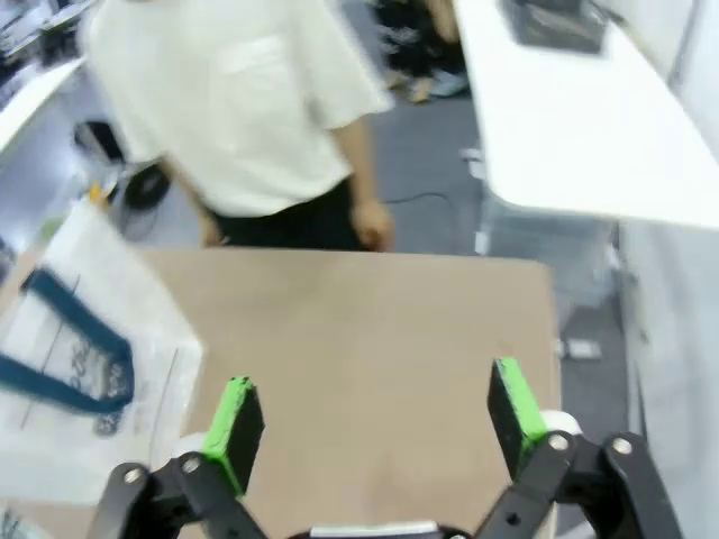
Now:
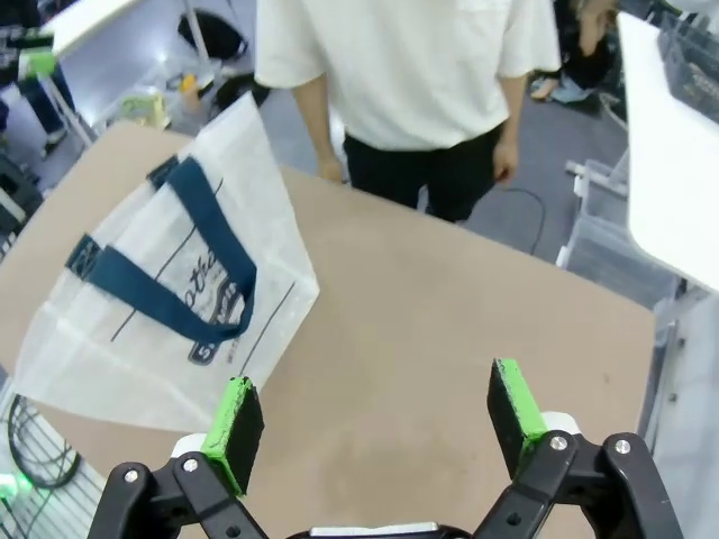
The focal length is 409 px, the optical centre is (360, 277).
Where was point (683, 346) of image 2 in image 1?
[637, 284]
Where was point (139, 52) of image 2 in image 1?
[49, 172]
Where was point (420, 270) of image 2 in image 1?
[290, 302]
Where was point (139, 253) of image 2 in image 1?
[23, 353]
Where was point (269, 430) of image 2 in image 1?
hidden
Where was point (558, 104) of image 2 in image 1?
[441, 99]
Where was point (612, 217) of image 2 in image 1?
hidden
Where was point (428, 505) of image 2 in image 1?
[351, 519]
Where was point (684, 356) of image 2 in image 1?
[642, 293]
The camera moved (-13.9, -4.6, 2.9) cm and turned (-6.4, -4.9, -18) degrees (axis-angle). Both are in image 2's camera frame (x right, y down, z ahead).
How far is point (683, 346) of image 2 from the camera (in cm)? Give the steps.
In image 1: (637, 284)
Lens distortion: too large to triangulate
Estimated depth ≈ 131.1 cm
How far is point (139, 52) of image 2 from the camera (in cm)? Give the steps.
In image 1: (49, 172)
Lens distortion: too large to triangulate
Estimated depth ≈ 273.4 cm
